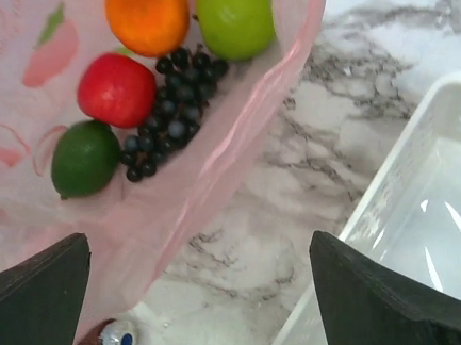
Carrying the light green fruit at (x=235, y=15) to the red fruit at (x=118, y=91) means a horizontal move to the left in the frame.
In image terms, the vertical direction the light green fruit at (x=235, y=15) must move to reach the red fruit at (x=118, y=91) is down.
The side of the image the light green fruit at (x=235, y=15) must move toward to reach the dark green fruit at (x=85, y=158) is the left.
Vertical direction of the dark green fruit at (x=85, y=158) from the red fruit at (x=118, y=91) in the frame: down
